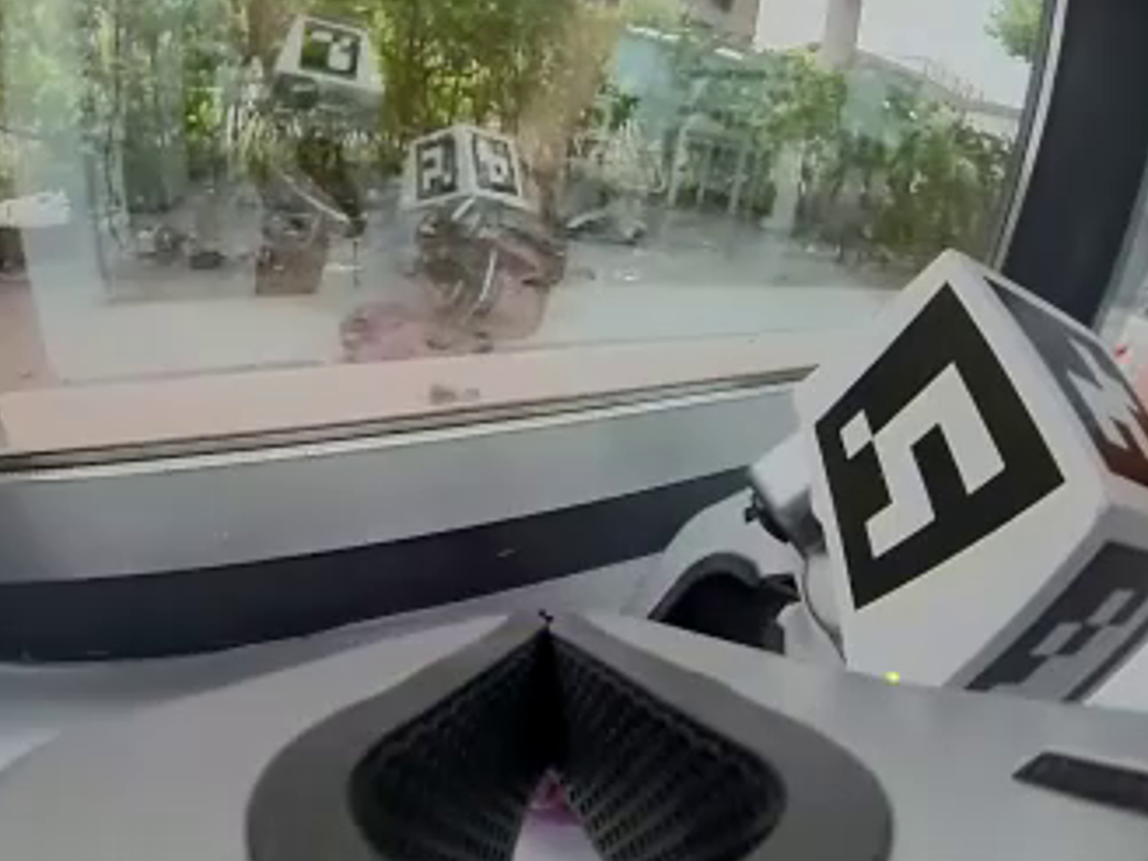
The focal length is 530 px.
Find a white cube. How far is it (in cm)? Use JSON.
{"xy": [460, 162], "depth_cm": 24.5}
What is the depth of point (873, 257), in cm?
40.2
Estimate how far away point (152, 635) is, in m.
0.175
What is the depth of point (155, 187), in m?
0.193
